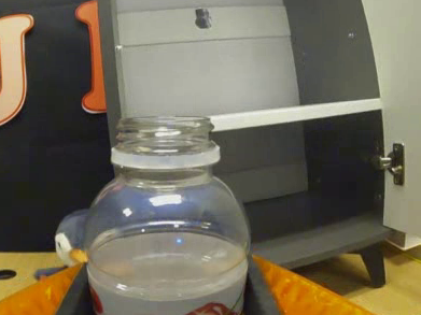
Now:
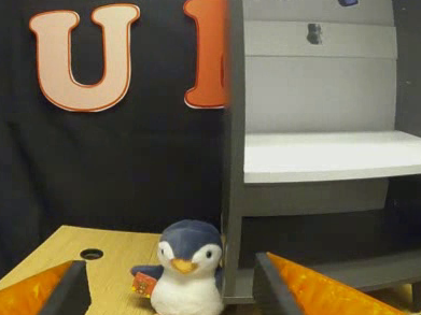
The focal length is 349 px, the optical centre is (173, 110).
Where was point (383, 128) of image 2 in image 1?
[287, 104]
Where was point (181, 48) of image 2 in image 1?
[75, 55]
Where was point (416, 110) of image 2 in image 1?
[317, 79]
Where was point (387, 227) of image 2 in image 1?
[315, 201]
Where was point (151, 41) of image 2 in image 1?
[45, 50]
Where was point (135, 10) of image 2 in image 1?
[29, 19]
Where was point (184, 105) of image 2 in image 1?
[81, 112]
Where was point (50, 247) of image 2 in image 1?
out of view
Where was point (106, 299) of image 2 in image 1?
out of view
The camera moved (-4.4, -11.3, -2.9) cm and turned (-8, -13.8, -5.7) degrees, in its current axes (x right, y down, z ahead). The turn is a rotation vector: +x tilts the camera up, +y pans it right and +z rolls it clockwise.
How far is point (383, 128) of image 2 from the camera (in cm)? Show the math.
Same point in image 1: (287, 104)
Lens distortion: too large to triangulate
Depth: about 65.0 cm
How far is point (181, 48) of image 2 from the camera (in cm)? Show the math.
Same point in image 1: (75, 55)
Lens distortion: too large to triangulate
Depth: about 86.3 cm
